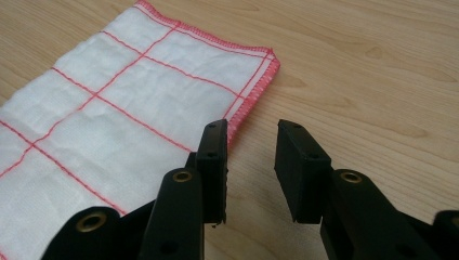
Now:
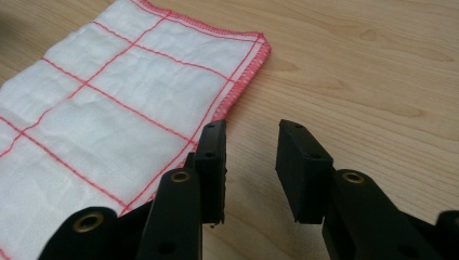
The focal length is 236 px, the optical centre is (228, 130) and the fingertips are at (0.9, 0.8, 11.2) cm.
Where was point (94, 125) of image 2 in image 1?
[105, 138]
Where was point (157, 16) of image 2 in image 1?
[167, 27]
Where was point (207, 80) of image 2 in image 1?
[217, 95]
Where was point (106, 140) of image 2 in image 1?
[117, 155]
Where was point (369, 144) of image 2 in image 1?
[374, 164]
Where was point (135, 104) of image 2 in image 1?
[146, 118]
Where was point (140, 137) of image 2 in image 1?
[150, 152]
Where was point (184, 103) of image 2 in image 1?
[194, 118]
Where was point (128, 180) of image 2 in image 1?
[139, 196]
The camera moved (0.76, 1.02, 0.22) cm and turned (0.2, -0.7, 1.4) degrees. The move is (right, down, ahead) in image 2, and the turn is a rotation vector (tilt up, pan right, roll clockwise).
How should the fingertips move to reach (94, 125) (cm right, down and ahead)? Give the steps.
In image 1: (105, 138)
Lens distortion: small
Corrected for the turn = (105, 138) rotated by (-0.2, 0.7, -1.4) degrees = (109, 142)
Shift in y = 142 − 125 = 17 px
Pixels from centre = 142 − 130 = 12 px
Depth = (focal length × move down − pixels from centre × move ahead) / shift = (236 × 1.02 − 12 × 0.22) / 17 = (240.72 − 2.64) / 17 = 238.08 / 17 = 14.0 cm
Right of the camera = (x − centre x) × depth / focal length = (94 − 228) × 14.0 / 236 = -7.9 cm
Down from the camera = (y − centre y) × depth / focal length = (125 − 130) × 14.0 / 236 = -0.3 cm
From the fingertips = (right, down, depth) − fingertips = (-7.9, -0.3, 14.0) − (0.9, 0.8, 11.2) = (-8.8, -1.1, 2.8) cm
Is that point where the fingertips would close? no
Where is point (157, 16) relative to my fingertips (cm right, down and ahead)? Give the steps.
In image 1: (167, 27)
Lens distortion: small
Corrected for the turn = (167, 27) rotated by (-0.2, 0.7, -1.4) degrees = (168, 30)
Shift in y = 30 − 16 = 14 px
Pixels from centre = 30 − 130 = -100 px
Depth = (focal length × move down − pixels from centre × move ahead) / shift = (236 × 1.02 − (-100) × 0.22) / 14 = (240.72 − (-22)) / 14 = 262.72 / 14 = 18.8 cm
Right of the camera = (x − centre x) × depth / focal length = (157 − 228) × 18.8 / 236 = -5.7 cm
Down from the camera = (y − centre y) × depth / focal length = (16 − 130) × 18.8 / 236 = -9.1 cm
From the fingertips = (right, down, depth) − fingertips = (-5.7, -9.1, 18.8) − (0.9, 0.8, 11.2) = (-6.6, -9.9, 7.6) cm
Is that point where the fingertips would close? no
